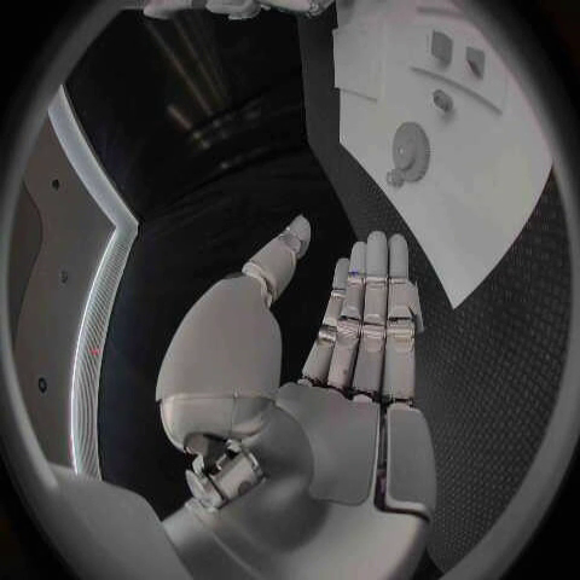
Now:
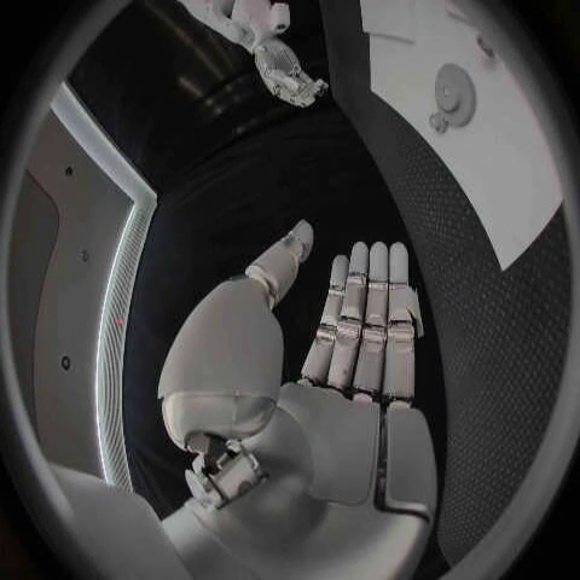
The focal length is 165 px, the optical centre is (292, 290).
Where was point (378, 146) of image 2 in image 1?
[346, 194]
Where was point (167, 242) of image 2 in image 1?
[147, 272]
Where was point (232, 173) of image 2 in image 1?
[213, 209]
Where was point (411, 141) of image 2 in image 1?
[372, 193]
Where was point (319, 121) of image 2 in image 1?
[297, 162]
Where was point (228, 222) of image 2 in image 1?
[208, 259]
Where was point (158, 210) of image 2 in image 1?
[139, 239]
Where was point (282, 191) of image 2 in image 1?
[259, 231]
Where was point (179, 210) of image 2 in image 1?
[160, 241]
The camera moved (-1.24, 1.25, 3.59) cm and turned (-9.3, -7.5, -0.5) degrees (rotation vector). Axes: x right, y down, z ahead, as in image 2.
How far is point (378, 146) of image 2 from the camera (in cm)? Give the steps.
Match in image 1: (346, 194)
Lens distortion: too large to triangulate
Estimated depth ≈ 33.1 cm
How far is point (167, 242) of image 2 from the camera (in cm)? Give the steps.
Match in image 1: (147, 272)
Lens distortion: too large to triangulate
Estimated depth ≈ 96.6 cm
